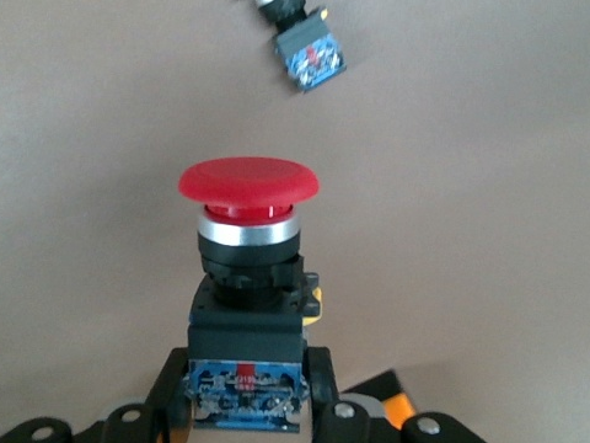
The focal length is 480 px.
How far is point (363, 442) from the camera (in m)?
0.104
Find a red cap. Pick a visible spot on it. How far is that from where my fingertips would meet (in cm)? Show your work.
Where the fingertips would meet: at (249, 372), depth ≈ 16.4 cm
Red cap: at (243, 191), depth ≈ 12.9 cm
Ahead = object depth - fingertip depth = 12.9 - 16.4 = -3.5 cm
Right of the fingertips ≈ 0.1 cm
Down from the fingertips ≈ -6.2 cm
Straight-line distance = √(ahead² + right² + down²) = √((-3.5)² + 0.1² + (-6.2)²) = 7.1 cm
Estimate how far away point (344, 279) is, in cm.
38.3
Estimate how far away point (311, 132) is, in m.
0.342
